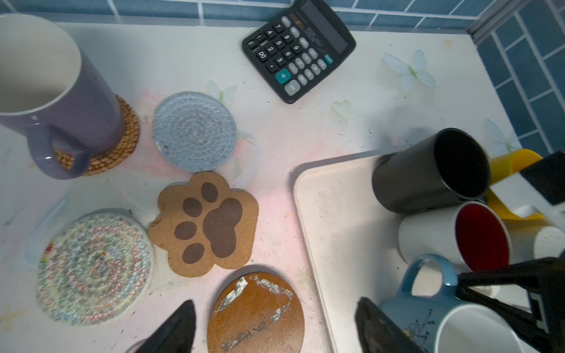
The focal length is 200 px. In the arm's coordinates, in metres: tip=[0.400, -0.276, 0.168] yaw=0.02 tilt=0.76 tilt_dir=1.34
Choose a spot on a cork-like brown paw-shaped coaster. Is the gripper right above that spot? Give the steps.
Cork-like brown paw-shaped coaster: pixel (207, 223)
Where the gripper would land: (243, 272)
Error right in the image ≈ -0.045 m
Error up in the image ≈ 0.053 m
Image right, in the arm's axes = (cos(yaw), sin(yaw)) = (cos(0.02), sin(0.02)) = (1.000, 0.020)
Image up, in the arm's axes = (-sin(yaw), cos(yaw)) = (-0.020, 1.000)
Move = error right * image right + error up * image up = -0.045 * (1.000, 0.020) + 0.053 * (-0.020, 1.000) = (-0.046, 0.052) m
Target = tip + move = (0.400, -0.276) + (-0.046, 0.052) = (0.354, -0.224) m
Distance to move = sqrt((-0.046)^2 + 0.052^2) = 0.069 m
Lined up (within 0.02 m)? 0.069 >= 0.02, so no
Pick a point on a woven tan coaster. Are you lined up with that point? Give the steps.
Woven tan coaster: pixel (122, 143)
Where the gripper would land: (243, 272)
Error right in the image ≈ -0.151 m
Error up in the image ≈ 0.140 m
Image right, in the arm's axes = (cos(yaw), sin(yaw)) = (cos(0.02), sin(0.02)) = (1.000, 0.020)
Image up, in the arm's axes = (-sin(yaw), cos(yaw)) = (-0.020, 1.000)
Move = error right * image right + error up * image up = -0.151 * (1.000, 0.020) + 0.140 * (-0.020, 1.000) = (-0.154, 0.137) m
Target = tip + move = (0.400, -0.276) + (-0.154, 0.137) = (0.246, -0.139) m
Distance to move = sqrt((-0.154)^2 + 0.137^2) = 0.206 m
Lined up (within 0.02 m)? 0.206 >= 0.02, so no
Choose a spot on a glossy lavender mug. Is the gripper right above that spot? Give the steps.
Glossy lavender mug: pixel (58, 100)
Where the gripper would land: (243, 272)
Error right in the image ≈ -0.155 m
Error up in the image ≈ 0.129 m
Image right, in the arm's axes = (cos(yaw), sin(yaw)) = (cos(0.02), sin(0.02)) = (1.000, 0.020)
Image up, in the arm's axes = (-sin(yaw), cos(yaw)) = (-0.020, 1.000)
Move = error right * image right + error up * image up = -0.155 * (1.000, 0.020) + 0.129 * (-0.020, 1.000) = (-0.158, 0.126) m
Target = tip + move = (0.400, -0.276) + (-0.158, 0.126) = (0.242, -0.150) m
Distance to move = sqrt((-0.158)^2 + 0.126^2) = 0.202 m
Lined up (within 0.02 m)? 0.202 >= 0.02, so no
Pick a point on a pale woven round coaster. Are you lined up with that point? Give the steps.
Pale woven round coaster: pixel (95, 269)
Where the gripper would land: (243, 272)
Error right in the image ≈ -0.154 m
Error up in the image ≈ 0.006 m
Image right, in the arm's axes = (cos(yaw), sin(yaw)) = (cos(0.02), sin(0.02)) = (1.000, 0.020)
Image up, in the arm's axes = (-sin(yaw), cos(yaw)) = (-0.020, 1.000)
Move = error right * image right + error up * image up = -0.154 * (1.000, 0.020) + 0.006 * (-0.020, 1.000) = (-0.154, 0.003) m
Target = tip + move = (0.400, -0.276) + (-0.154, 0.003) = (0.246, -0.273) m
Distance to move = sqrt((-0.154)^2 + 0.003^2) = 0.154 m
Lined up (within 0.02 m)? 0.154 >= 0.02, so no
